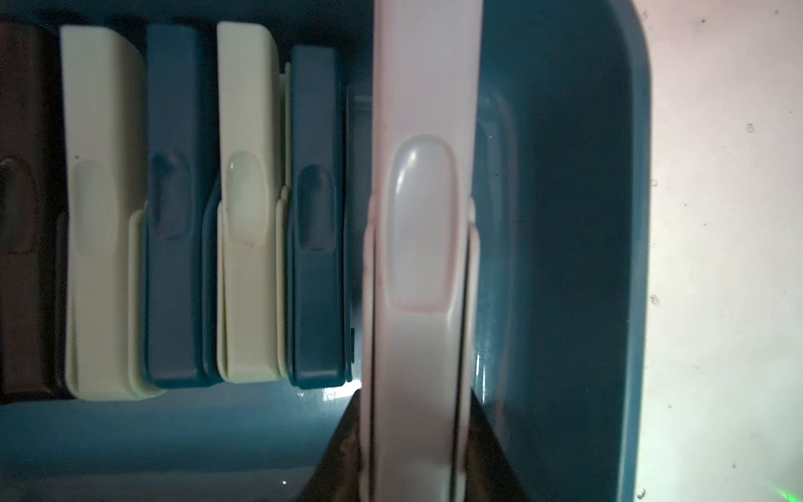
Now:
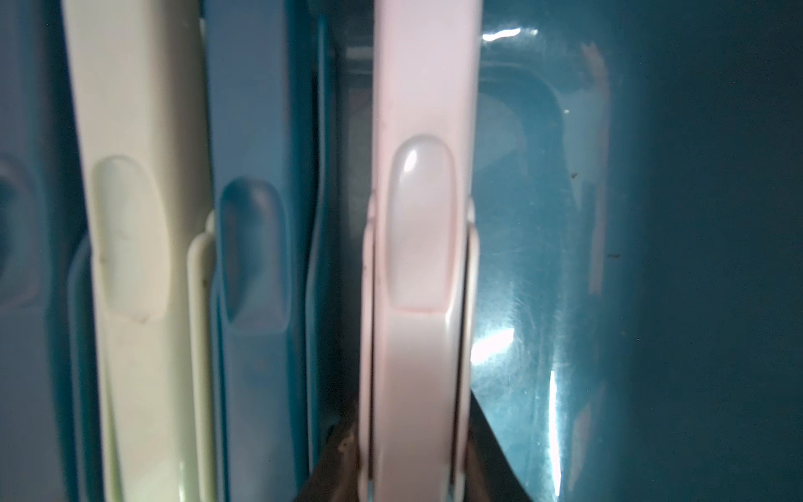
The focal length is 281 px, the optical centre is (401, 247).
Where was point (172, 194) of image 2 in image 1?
[271, 174]
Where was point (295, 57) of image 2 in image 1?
[340, 104]
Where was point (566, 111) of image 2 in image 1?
[491, 136]
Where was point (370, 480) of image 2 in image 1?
moved
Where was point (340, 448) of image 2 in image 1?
on the gripper
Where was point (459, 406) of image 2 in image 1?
on the gripper
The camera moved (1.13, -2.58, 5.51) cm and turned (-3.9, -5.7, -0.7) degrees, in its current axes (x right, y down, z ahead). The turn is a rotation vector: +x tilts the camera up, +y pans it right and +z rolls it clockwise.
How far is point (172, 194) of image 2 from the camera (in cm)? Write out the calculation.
Match in image 1: (271, 174)
Lens distortion: small
With the camera's turn undone = (271, 174) rotated by (3.9, 5.7, 0.7) degrees = (302, 155)
Disparity in x = 302 - 172 = 130 px
Pixels from centre = 302 - 401 = -99 px
Depth = (focal length · move right - pixels from centre · move ahead) / disparity = (281 · 1.13 - (-99) · 5.51) / 130 = (317.53 - (-545.49)) / 130 = 863.02 / 130 = 6.6 cm
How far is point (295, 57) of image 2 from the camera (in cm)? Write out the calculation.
Match in image 1: (340, 104)
Lens distortion: small, but non-square pixels can throw off triangulation
Depth ≈ 6.6 cm
